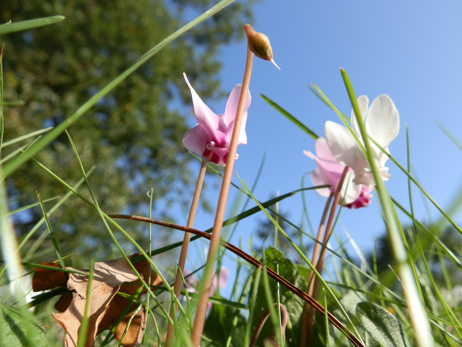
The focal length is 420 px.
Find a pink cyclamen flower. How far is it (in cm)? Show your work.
Pixel: (215, 127)
Edge pixels: (203, 158), (237, 84)
Size in pixels = sqrt((237 - 203)^2 + (158 - 84)^2) = 81 px
Actual size: about 2.2 cm
Distance from the camera = focal length * actual size / size in pixels = 420 * 2.2 / 81 = 11.4 cm
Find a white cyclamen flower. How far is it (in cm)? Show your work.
Pixel: (375, 130)
Edge pixels: (353, 181), (386, 95)
Size in pixels = sqrt((386 - 353)^2 + (181 - 95)^2) = 92 px
Actual size: about 3.1 cm
Distance from the camera = focal length * actual size / size in pixels = 420 * 3.1 / 92 = 14.2 cm
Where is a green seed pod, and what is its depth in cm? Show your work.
Pixel: (259, 44)
Edge pixels: (245, 25), (279, 69)
Size in pixels = sqrt((279 - 245)^2 + (69 - 25)^2) = 56 px
Actual size: about 1.2 cm
Distance from the camera = focal length * actual size / size in pixels = 420 * 1.2 / 56 = 9.0 cm
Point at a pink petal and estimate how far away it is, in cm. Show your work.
Pixel: (208, 118)
Edge pixels: (183, 73), (224, 142)
Size in pixels = sqrt((224 - 183)^2 + (142 - 73)^2) = 80 px
Actual size: about 2.1 cm
Distance from the camera = focal length * actual size / size in pixels = 420 * 2.1 / 80 = 11.0 cm
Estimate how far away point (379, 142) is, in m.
0.140
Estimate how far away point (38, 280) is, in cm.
10.6
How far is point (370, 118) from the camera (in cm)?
13.9
